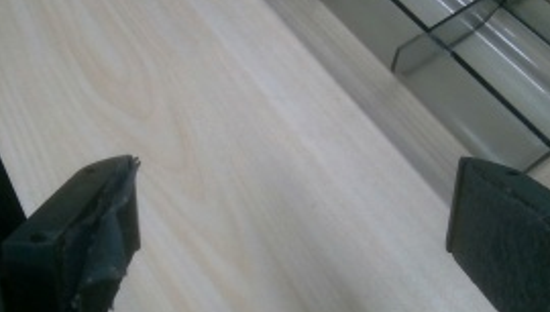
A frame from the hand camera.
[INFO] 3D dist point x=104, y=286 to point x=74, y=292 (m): 0.010
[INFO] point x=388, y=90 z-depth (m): 0.189
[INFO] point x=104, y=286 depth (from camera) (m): 0.077
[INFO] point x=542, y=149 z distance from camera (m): 0.134
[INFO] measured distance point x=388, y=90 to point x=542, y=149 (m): 0.069
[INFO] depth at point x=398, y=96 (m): 0.188
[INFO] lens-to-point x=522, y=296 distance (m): 0.080
